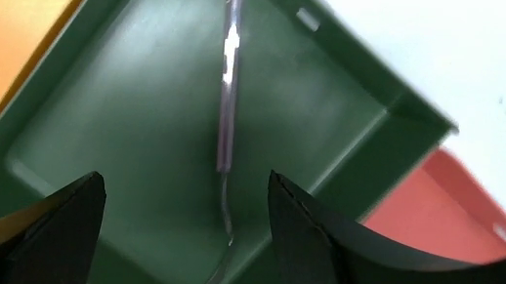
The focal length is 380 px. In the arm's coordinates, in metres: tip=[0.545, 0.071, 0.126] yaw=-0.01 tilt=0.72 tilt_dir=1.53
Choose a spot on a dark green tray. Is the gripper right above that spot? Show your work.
Dark green tray: at (36, 128)
Spot straight below the gripper: (188, 136)
Error right in the picture ≈ -0.099 m
Error up in the picture ≈ 0.005 m
Picture right, in the arm's axes = (cos(yaw), sin(yaw)) = (cos(-0.01), sin(-0.01)) = (1.000, -0.010)
Picture up, in the arm's axes = (-sin(yaw), cos(yaw)) = (0.010, 1.000)
Move = error right · picture right + error up · picture up = -0.099 · (1.000, -0.010) + 0.005 · (0.010, 1.000) = (-0.099, 0.006) m
Target = tip + move = (0.545, 0.071) + (-0.099, 0.006) = (0.446, 0.077) m
Length of the move = √((-0.099)² + 0.006²) = 0.099 m
Lined up (within 0.02 m)? 0.099 ≥ 0.02, so no
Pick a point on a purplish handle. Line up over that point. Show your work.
Purplish handle: at (228, 85)
Spot straight below the gripper: (188, 136)
Error right in the picture ≈ 0.025 m
Error up in the picture ≈ 0.033 m
Picture right, in the arm's axes = (cos(yaw), sin(yaw)) = (cos(-0.01), sin(-0.01)) = (1.000, -0.010)
Picture up, in the arm's axes = (-sin(yaw), cos(yaw)) = (0.010, 1.000)
Move = error right · picture right + error up · picture up = 0.025 · (1.000, -0.010) + 0.033 · (0.010, 1.000) = (0.025, 0.033) m
Target = tip + move = (0.545, 0.071) + (0.025, 0.033) = (0.570, 0.104) m
Length of the move = √(0.025² + 0.033²) = 0.041 m
Lined up already (within 0.02 m)? 0.041 ≥ 0.02, so no
